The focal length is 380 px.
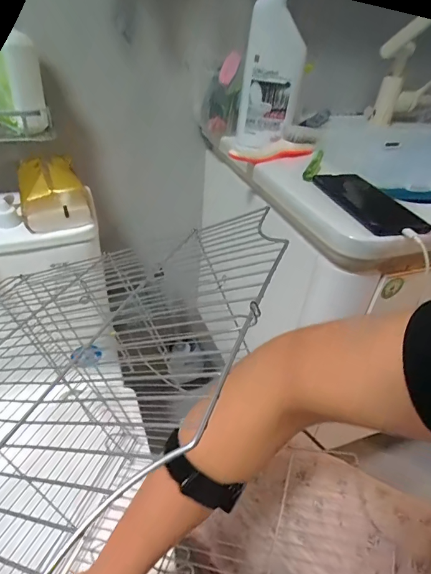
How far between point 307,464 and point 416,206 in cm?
37.6

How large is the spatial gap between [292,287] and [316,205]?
0.149 metres

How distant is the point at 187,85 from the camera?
0.730 metres

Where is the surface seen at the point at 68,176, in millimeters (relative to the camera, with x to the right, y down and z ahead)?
(-223, -167, 574)

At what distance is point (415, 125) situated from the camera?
942 millimetres

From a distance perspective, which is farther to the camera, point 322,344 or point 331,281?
point 331,281

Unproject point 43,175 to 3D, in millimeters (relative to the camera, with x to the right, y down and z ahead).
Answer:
(-247, -160, 546)

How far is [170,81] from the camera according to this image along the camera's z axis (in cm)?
76.3

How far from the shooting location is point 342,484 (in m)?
0.464

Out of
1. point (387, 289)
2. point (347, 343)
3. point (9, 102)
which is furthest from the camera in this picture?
point (9, 102)

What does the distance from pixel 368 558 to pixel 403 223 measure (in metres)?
0.417

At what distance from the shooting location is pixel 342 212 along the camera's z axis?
46.8 cm

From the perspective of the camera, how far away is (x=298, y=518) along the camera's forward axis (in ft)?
1.490

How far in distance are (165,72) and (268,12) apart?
0.237 meters

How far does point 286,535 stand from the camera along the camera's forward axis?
463mm

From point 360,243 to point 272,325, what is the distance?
27.9 cm

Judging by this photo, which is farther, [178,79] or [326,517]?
[178,79]

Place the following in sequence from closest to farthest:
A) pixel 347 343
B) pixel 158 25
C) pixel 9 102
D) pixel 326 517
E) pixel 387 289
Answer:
pixel 347 343
pixel 326 517
pixel 387 289
pixel 9 102
pixel 158 25

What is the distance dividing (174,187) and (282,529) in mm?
758

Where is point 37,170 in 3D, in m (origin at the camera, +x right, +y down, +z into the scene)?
(-0.263, -0.171, 0.559)

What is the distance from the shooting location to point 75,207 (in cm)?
56.3

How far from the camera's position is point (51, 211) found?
0.547 meters

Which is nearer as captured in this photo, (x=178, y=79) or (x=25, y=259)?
(x=25, y=259)
